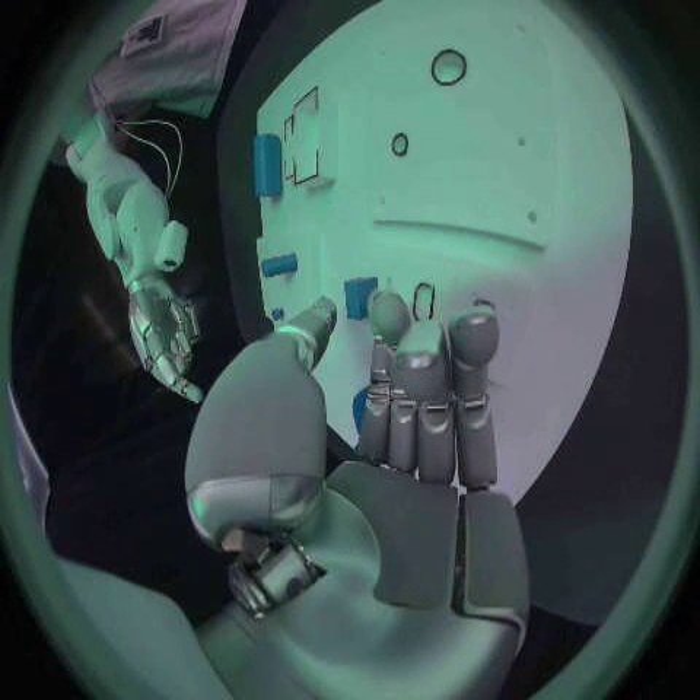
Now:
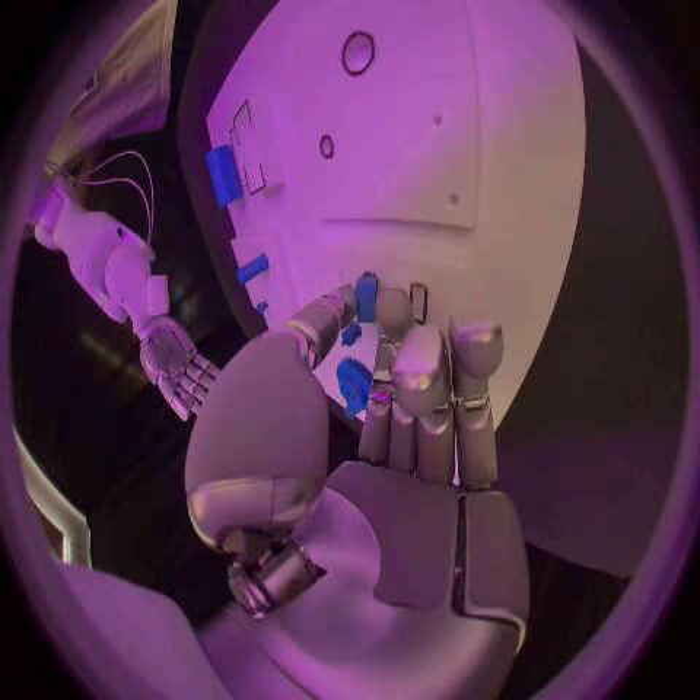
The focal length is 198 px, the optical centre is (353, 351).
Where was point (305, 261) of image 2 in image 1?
[344, 266]
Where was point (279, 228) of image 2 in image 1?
[319, 226]
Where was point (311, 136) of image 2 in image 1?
[383, 132]
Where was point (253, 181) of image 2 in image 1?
[303, 170]
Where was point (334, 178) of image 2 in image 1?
[403, 177]
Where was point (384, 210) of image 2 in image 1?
[456, 216]
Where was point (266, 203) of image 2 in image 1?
[308, 199]
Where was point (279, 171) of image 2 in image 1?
[334, 166]
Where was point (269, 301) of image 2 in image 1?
[286, 307]
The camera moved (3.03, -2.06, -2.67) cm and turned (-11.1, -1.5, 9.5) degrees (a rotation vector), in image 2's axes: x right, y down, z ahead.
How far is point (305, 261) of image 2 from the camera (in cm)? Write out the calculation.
Same point in image 1: (344, 266)
Lens distortion: too large to triangulate
Estimated depth ≈ 18.4 cm
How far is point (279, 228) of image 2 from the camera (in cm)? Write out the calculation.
Same point in image 1: (319, 226)
Lens distortion: too large to triangulate
Estimated depth ≈ 18.6 cm
